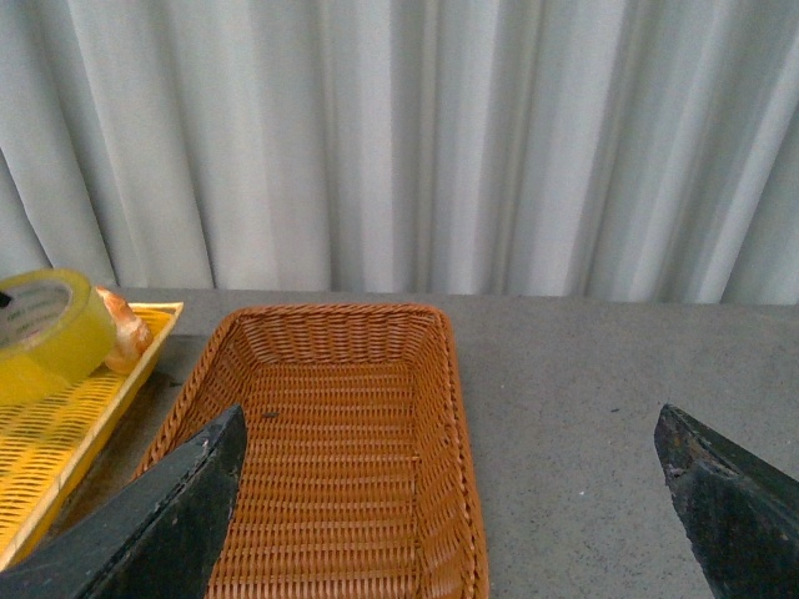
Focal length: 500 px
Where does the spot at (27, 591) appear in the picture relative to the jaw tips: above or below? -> below
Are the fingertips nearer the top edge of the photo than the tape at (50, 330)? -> no
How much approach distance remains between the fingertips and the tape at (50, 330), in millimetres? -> 251
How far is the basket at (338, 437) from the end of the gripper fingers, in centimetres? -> 38.4
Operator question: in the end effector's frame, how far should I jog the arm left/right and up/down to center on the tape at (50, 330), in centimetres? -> left: 28.5, down: 14.2
